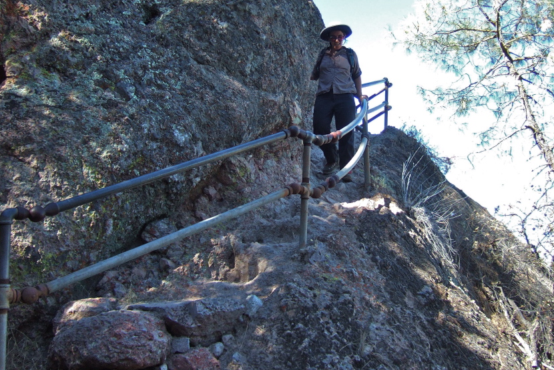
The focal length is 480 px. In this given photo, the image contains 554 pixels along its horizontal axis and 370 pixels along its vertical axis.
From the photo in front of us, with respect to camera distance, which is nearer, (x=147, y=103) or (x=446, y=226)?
(x=147, y=103)

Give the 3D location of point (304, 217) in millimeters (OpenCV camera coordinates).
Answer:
(172, 201, 3000)

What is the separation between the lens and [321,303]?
2.61 m

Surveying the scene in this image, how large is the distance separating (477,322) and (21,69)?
3387 millimetres

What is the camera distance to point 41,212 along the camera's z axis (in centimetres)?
185

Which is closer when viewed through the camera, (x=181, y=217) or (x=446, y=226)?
(x=181, y=217)

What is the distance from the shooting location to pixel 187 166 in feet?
7.63

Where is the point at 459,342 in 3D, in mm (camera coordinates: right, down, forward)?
(1096, 948, 2900)

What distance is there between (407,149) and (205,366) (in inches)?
210

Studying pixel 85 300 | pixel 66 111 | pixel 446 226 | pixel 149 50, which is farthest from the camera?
pixel 446 226

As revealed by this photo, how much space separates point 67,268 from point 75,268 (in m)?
0.06

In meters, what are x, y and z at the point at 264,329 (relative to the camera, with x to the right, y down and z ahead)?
(-0.06, 0.73, 2.44)

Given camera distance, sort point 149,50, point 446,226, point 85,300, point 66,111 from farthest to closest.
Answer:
point 446,226
point 149,50
point 66,111
point 85,300

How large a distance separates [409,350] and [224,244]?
134cm

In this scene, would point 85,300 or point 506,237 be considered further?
point 506,237

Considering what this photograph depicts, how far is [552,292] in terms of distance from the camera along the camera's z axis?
14.5 ft

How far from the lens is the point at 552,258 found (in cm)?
470

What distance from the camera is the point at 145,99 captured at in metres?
3.27

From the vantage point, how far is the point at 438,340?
2.84 m

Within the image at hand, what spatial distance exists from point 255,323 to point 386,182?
3236 millimetres

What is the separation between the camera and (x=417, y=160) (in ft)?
22.1

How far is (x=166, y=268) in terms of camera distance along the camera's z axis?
3.03 m

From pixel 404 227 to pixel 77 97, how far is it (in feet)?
8.63
